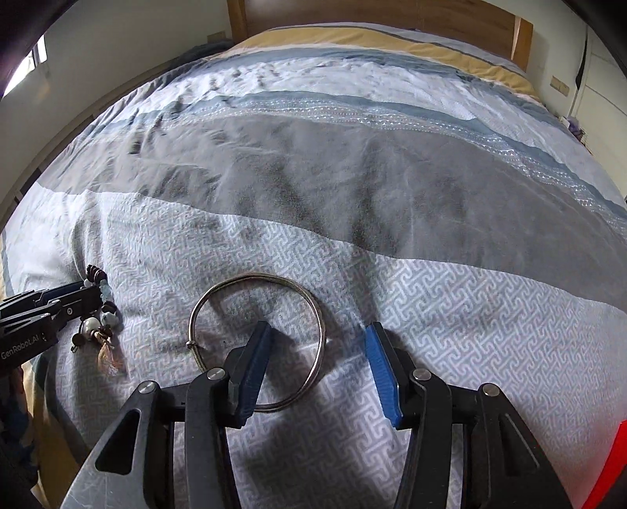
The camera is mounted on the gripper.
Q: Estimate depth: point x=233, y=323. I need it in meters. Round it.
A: 0.11
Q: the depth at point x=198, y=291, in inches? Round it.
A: 4
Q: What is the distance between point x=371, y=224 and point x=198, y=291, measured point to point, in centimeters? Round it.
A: 10
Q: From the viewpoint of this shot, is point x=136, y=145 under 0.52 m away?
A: Yes
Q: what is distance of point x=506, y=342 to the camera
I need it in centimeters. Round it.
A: 9
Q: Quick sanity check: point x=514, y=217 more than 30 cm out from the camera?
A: No
